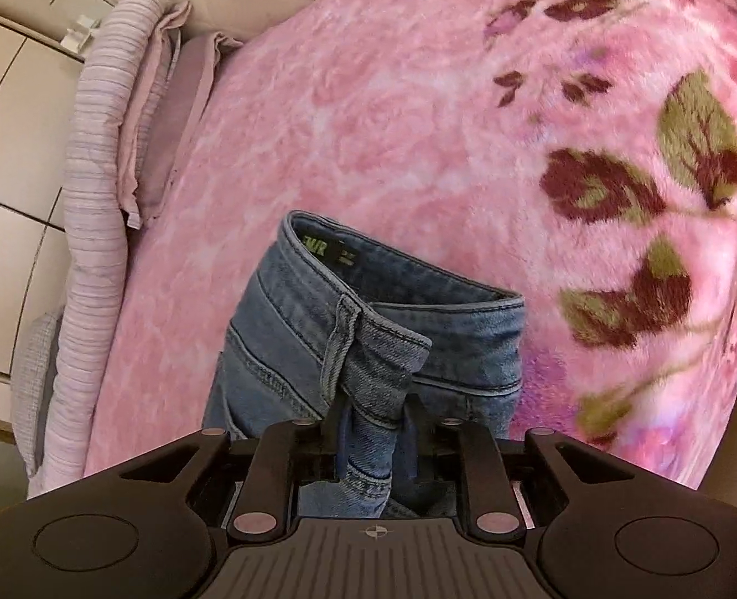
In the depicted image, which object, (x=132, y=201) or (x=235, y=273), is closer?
(x=235, y=273)

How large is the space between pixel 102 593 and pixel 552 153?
0.767 feet

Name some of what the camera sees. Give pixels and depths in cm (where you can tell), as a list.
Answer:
- pale striped pillow (95, 153): 59.6 cm
- waistband (377, 326)

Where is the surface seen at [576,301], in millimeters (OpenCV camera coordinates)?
(92, 1, 166)

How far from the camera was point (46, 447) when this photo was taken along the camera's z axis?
27.09 inches

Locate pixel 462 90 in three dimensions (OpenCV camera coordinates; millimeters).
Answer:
(64, -143, 251)

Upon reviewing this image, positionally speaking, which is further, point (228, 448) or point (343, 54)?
point (343, 54)

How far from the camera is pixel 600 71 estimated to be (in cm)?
17.6

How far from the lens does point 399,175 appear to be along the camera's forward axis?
27.4 centimetres

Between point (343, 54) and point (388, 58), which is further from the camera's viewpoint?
point (343, 54)

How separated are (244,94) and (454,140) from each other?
1.570 ft

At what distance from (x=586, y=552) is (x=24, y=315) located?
7.607 ft

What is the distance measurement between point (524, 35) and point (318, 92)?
0.810ft

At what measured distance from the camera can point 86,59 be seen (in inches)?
22.03

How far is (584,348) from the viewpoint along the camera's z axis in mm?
160

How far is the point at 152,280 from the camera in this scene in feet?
2.075

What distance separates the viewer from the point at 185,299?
0.510m

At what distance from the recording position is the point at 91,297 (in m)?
0.668
